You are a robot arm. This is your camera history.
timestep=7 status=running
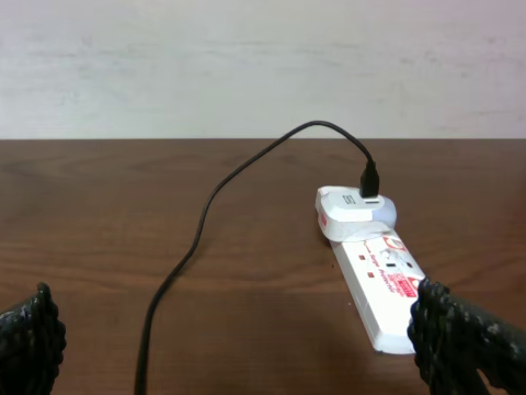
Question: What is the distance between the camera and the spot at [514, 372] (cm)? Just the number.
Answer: 6.5

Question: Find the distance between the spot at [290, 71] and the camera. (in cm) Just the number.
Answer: 56.8

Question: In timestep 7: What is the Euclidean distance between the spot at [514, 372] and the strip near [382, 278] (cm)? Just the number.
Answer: 25.6

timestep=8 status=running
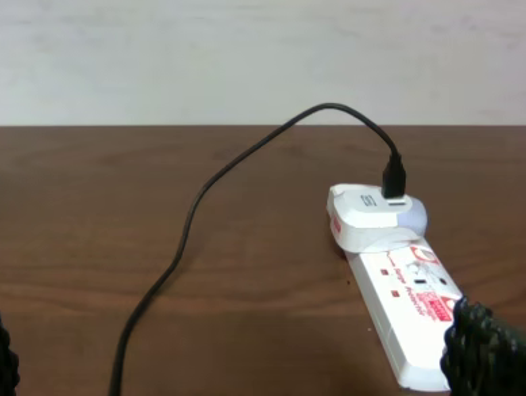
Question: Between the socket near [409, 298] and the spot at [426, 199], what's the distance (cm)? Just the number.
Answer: 18.9

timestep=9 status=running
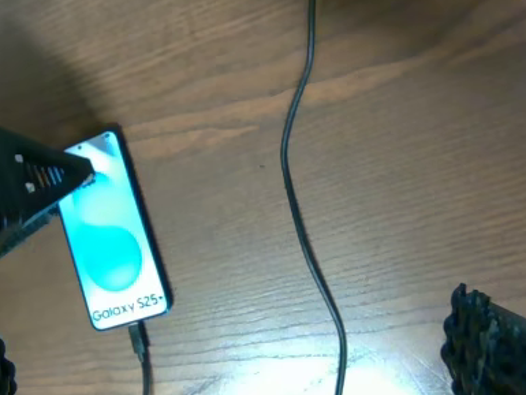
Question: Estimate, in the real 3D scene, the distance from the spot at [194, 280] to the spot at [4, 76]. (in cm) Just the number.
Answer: 25.8

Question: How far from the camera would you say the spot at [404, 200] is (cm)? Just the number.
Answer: 32.5

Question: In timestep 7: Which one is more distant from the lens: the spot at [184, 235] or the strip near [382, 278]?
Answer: spot at [184, 235]

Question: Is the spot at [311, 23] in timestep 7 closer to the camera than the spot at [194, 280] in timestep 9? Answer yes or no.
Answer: no

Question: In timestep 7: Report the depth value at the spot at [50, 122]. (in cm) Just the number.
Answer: 57.1

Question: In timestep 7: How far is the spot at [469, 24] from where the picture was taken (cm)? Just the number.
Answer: 55.8

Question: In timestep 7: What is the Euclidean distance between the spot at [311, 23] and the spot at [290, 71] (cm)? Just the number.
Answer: 7.3

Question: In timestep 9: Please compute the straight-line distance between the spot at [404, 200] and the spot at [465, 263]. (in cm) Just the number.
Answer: 5.8

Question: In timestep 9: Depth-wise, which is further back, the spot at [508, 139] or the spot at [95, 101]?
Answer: spot at [95, 101]

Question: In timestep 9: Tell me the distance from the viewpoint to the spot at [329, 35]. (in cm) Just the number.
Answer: 33.5

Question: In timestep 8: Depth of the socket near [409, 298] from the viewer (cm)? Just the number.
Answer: 31.1

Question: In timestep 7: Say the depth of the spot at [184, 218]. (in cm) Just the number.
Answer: 41.4

